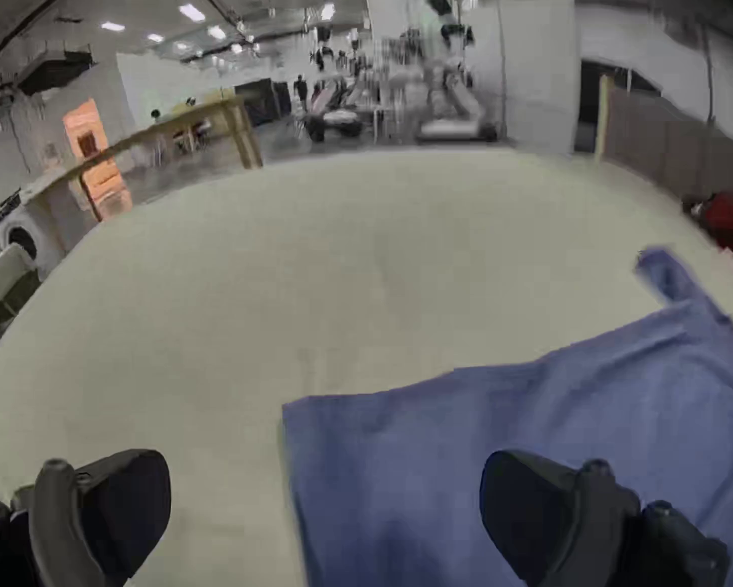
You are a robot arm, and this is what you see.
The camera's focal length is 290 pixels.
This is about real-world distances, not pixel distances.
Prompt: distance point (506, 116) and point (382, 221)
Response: ~333.1 centimeters

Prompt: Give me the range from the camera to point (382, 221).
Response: It's about 39.9 centimeters away.

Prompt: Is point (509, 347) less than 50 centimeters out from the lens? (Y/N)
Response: Y.

